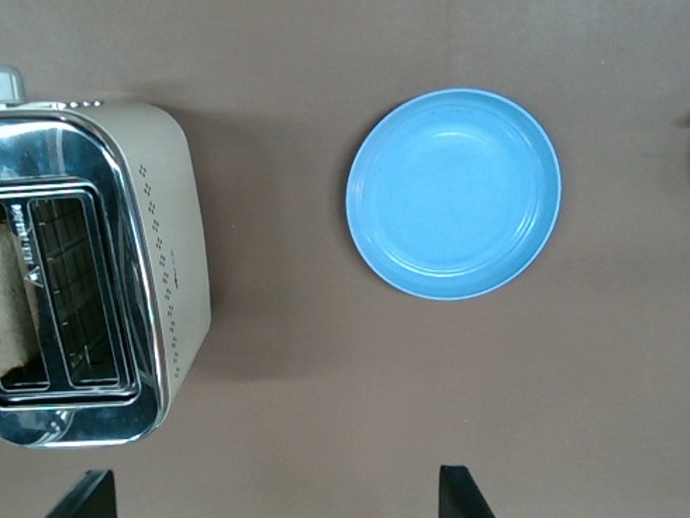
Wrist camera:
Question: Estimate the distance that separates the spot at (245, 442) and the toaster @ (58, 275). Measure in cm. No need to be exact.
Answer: 32 centimetres

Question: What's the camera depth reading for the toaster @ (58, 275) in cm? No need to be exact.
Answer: 37 centimetres

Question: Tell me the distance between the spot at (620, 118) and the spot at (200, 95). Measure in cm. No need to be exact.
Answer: 39 centimetres

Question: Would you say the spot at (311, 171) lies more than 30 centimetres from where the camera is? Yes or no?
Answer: yes

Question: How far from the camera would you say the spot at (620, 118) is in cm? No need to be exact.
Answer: 52 centimetres

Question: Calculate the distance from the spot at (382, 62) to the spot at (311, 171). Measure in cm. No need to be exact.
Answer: 12 centimetres

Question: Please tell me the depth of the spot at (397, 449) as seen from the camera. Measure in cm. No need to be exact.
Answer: 62 centimetres

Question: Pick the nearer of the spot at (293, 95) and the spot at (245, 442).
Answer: the spot at (293, 95)

